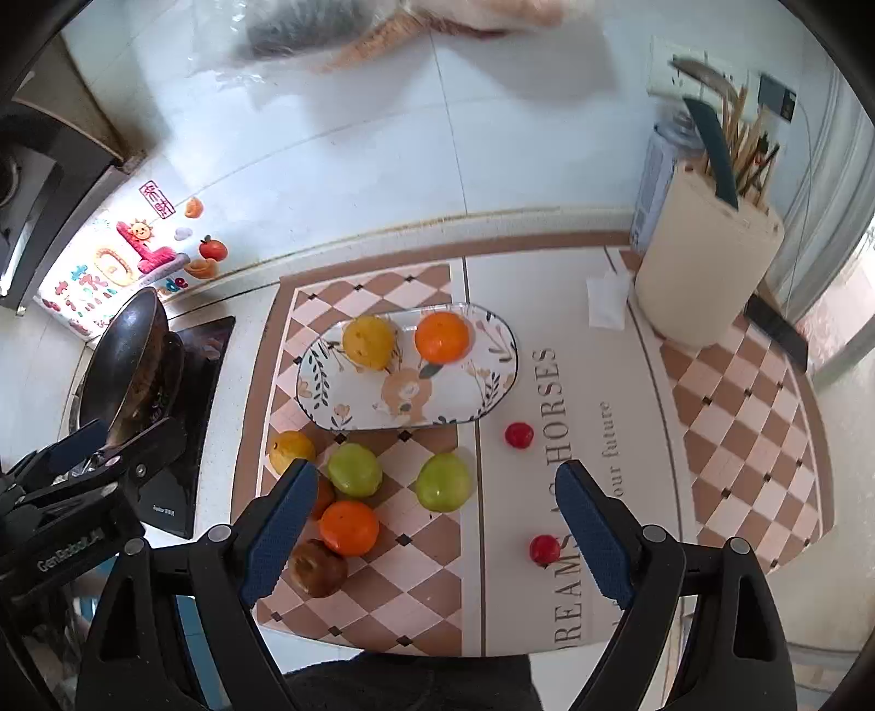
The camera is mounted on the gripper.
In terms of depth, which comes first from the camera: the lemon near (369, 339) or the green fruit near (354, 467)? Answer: The green fruit.
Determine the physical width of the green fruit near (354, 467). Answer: 6.1 cm.
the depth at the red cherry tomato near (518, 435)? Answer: 34.2 cm.
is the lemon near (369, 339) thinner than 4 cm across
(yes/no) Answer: No.
